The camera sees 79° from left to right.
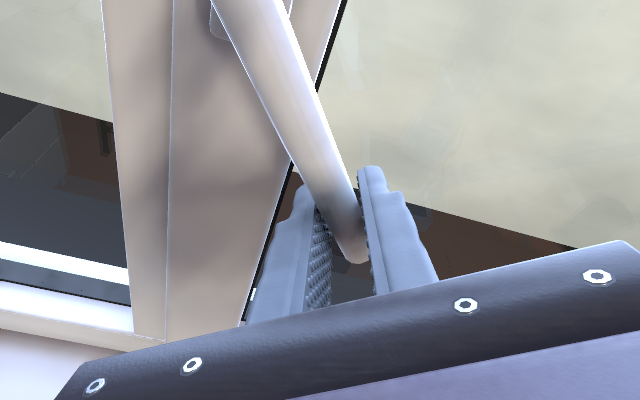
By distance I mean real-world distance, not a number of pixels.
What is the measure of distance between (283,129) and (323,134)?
0.013m

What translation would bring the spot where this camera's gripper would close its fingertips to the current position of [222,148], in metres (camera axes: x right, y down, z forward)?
(-0.060, -0.025, 0.009)

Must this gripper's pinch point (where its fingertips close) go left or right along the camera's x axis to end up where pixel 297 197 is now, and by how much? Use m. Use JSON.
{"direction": "left", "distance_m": 0.021}

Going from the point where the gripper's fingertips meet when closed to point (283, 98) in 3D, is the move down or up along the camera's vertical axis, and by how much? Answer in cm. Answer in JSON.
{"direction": "up", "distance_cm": 2.9}

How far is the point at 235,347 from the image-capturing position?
0.074 m

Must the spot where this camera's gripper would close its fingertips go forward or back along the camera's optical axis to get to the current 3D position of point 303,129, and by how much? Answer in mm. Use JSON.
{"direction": "back", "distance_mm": 63}

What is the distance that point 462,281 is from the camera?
0.233ft

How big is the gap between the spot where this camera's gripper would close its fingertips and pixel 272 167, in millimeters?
42

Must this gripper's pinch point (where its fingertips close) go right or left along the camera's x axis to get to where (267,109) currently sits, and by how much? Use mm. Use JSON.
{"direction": "left", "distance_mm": 28}

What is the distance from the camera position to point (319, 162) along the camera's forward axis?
0.433 ft

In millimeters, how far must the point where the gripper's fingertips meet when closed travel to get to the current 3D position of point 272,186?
45

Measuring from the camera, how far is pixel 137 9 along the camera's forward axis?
6.75 inches

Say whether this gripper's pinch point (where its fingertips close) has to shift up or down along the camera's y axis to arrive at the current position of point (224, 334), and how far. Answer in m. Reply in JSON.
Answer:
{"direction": "down", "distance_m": 0.028}

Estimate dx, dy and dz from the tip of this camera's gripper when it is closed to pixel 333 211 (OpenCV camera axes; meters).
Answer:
(-0.006, 0.005, -0.036)

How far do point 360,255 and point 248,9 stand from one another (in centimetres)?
10.8

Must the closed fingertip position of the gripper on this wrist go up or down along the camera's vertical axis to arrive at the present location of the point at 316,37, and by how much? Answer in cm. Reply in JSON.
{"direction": "up", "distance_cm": 6.3}

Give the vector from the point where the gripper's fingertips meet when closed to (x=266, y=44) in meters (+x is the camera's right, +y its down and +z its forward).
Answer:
(-0.026, -0.041, -0.081)

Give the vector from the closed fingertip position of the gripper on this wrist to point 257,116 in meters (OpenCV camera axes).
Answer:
(-0.040, -0.037, -0.005)

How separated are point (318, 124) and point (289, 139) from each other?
10 millimetres

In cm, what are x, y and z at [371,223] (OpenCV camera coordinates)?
(1.7, 0.8, 12.7)
